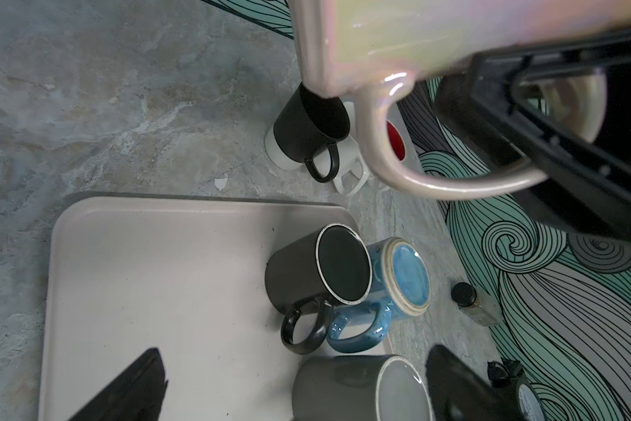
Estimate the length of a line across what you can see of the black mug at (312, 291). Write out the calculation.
Physical size ≈ 11.8 cm
Edge pixels: (277, 309), (370, 262)
Apparent size = sqrt((370 - 277)^2 + (309 - 262)^2) = 104 px
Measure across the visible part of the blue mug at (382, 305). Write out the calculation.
Physical size ≈ 12.4 cm
Edge pixels: (359, 351), (412, 247)
Apparent size = sqrt((412 - 359)^2 + (351 - 247)^2) = 117 px
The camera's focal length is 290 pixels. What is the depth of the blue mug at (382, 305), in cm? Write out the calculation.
Distance = focal length * physical size / apparent size = 290 * 12.4 / 117 = 30.7 cm
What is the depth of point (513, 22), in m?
0.09
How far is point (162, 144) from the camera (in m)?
0.34
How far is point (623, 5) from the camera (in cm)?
8.5
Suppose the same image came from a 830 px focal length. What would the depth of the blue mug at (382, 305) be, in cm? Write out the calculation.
Distance = focal length * physical size / apparent size = 830 * 12.4 / 117 = 88.0 cm
